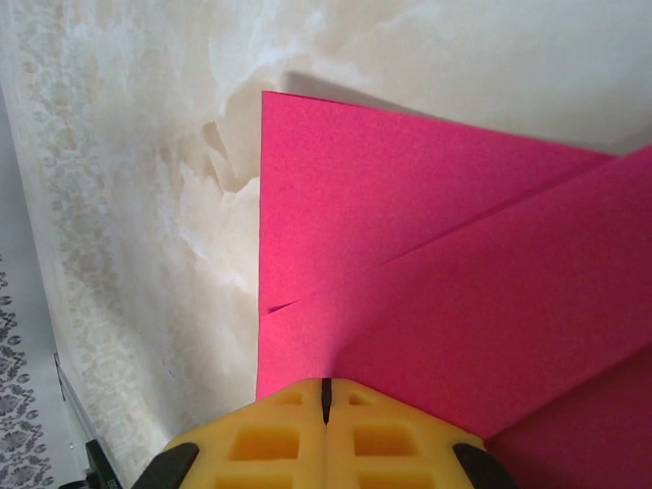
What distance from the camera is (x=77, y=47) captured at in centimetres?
20.2

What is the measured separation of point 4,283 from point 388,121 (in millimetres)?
634

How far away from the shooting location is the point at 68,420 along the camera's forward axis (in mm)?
606

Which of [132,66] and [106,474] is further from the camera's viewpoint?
[106,474]

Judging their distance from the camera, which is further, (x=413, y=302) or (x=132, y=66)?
(x=132, y=66)

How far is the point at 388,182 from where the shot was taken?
7.0 centimetres

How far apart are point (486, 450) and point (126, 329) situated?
0.23 meters

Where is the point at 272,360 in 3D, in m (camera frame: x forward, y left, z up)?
(0.110, 0.015, -0.030)

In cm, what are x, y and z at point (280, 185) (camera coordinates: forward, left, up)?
(9.2, 1.0, 1.4)

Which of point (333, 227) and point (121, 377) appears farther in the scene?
point (121, 377)

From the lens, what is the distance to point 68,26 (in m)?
0.21

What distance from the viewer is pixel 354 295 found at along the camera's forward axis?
0.268ft

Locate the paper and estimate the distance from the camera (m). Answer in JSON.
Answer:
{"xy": [428, 265], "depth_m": 0.067}

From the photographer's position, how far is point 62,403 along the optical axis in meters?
0.60

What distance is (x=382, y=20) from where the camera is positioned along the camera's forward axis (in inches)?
2.64

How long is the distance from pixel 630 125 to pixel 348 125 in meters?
0.04

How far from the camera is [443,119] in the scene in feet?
0.20

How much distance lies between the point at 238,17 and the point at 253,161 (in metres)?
0.03
